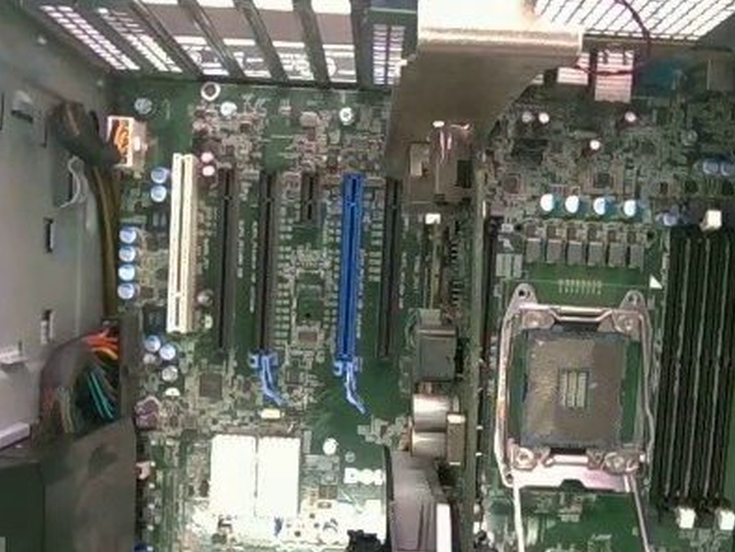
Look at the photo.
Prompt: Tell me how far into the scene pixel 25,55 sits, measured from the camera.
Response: 28.8 cm.

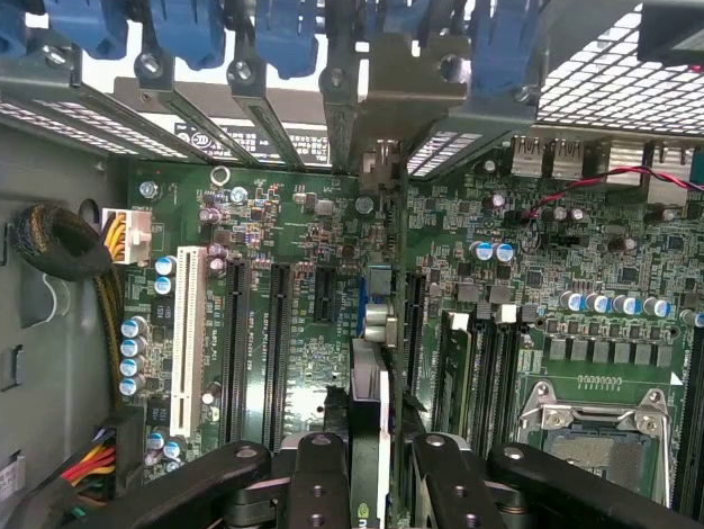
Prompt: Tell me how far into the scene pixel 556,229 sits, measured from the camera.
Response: 20.8 cm.

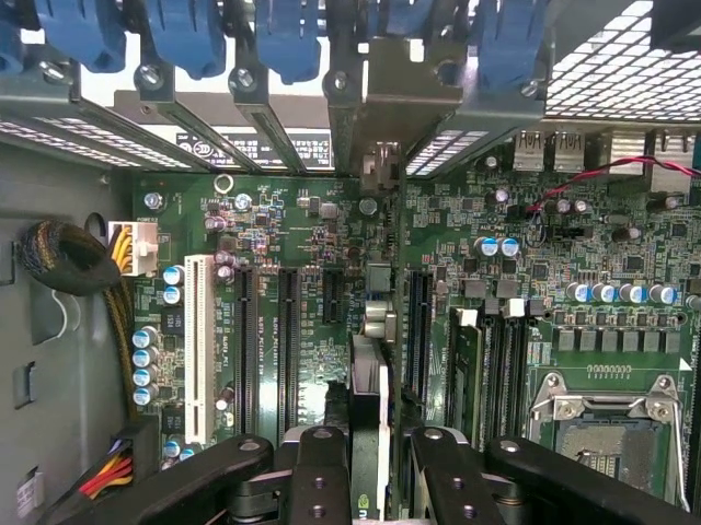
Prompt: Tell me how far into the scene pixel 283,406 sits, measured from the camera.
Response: 20.7 cm.

